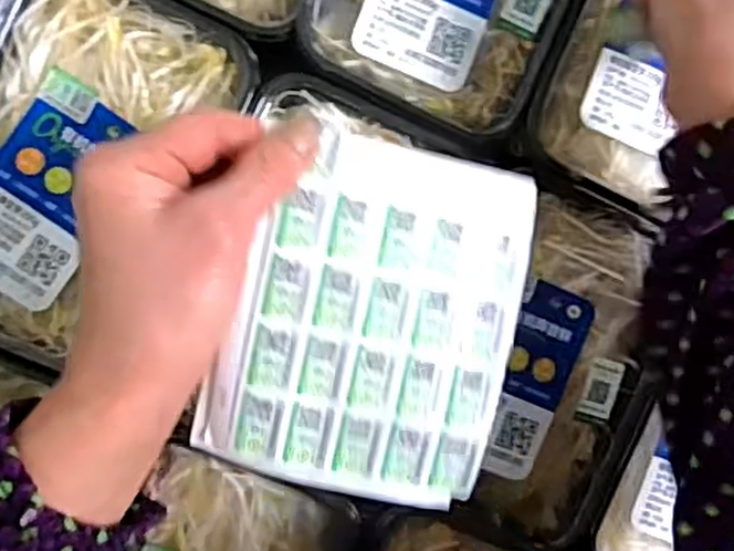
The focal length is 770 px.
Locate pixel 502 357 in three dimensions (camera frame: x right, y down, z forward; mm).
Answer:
(55, 34, 314)

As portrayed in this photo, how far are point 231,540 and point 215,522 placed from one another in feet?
0.042

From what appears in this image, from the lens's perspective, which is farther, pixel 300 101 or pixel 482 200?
pixel 300 101

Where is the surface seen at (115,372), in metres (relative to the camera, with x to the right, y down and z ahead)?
(-0.084, 0.032, 0.259)

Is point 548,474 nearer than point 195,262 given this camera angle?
No

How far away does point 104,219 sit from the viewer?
261 millimetres

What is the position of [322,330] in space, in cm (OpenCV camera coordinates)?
(-1.8, 2.2, 30.5)

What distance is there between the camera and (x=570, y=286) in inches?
15.70

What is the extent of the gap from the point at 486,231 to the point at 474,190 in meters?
0.017

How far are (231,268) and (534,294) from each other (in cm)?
17.6

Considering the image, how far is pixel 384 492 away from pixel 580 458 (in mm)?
144

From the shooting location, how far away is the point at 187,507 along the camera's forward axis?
38.7cm

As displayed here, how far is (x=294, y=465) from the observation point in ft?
1.021

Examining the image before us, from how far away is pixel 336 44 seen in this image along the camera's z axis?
0.381 m

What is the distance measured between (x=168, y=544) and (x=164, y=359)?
0.157 m

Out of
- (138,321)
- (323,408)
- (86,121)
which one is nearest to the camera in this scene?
(138,321)

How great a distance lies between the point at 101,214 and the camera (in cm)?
26.1

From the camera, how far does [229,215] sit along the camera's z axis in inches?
10.54

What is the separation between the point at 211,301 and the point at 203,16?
167 millimetres

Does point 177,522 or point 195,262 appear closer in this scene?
point 195,262

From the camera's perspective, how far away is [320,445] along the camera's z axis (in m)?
0.311

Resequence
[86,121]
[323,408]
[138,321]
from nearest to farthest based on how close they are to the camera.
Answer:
[138,321], [323,408], [86,121]

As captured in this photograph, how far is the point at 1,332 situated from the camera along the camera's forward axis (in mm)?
368
